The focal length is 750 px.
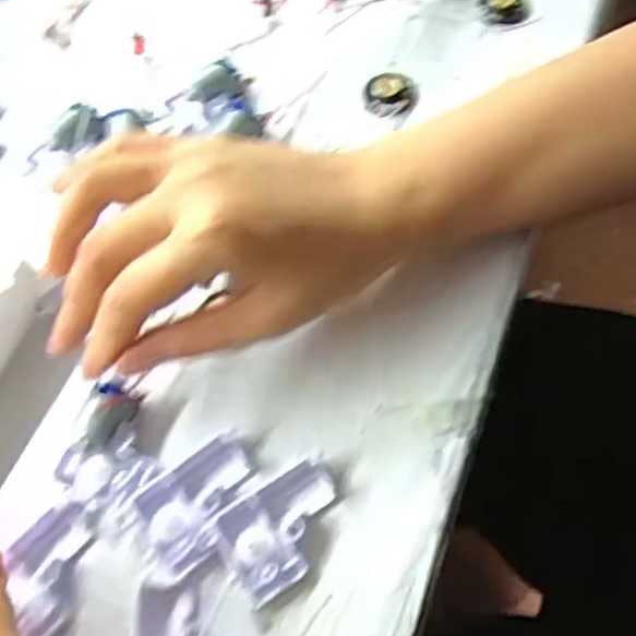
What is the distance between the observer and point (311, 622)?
28.4cm

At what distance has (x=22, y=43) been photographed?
445 mm

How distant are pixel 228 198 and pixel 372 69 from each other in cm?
16.8

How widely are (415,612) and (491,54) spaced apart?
0.285 metres

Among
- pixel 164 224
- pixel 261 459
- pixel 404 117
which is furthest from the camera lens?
pixel 404 117

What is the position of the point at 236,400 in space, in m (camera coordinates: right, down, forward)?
(-0.033, 0.034, 0.326)

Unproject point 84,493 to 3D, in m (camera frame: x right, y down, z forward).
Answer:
(-0.089, 0.067, 0.313)

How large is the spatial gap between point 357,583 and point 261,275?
12.0 centimetres

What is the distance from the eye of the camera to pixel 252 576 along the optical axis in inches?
11.36

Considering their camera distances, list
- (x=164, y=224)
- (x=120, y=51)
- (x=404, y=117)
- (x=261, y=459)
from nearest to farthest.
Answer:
(x=164, y=224), (x=261, y=459), (x=404, y=117), (x=120, y=51)

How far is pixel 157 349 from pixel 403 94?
7.31 inches

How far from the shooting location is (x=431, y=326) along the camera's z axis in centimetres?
32.8

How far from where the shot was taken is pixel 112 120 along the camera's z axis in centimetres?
38.4

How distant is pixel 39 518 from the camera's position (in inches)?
12.22

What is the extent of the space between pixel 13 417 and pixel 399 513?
200mm

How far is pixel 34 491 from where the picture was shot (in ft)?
1.034

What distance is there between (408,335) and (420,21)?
189mm

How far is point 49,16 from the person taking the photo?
1.485ft

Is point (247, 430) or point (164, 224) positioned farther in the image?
point (247, 430)

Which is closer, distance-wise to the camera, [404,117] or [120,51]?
[404,117]

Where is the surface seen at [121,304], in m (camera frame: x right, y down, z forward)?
(-0.067, -0.006, 0.274)

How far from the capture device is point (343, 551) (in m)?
0.293
